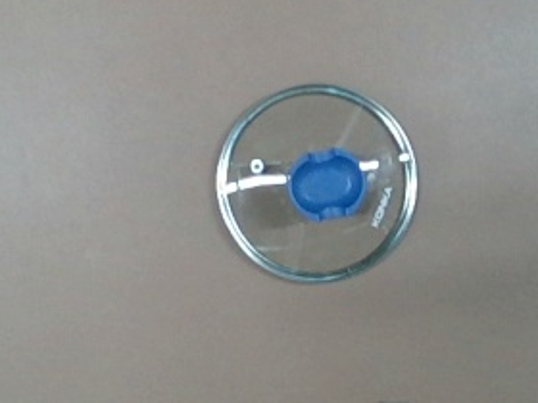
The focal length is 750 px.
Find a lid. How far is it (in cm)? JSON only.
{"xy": [316, 183], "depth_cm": 60.0}
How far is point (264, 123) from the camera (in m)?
0.654
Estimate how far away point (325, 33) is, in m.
0.655
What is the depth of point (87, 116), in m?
0.654
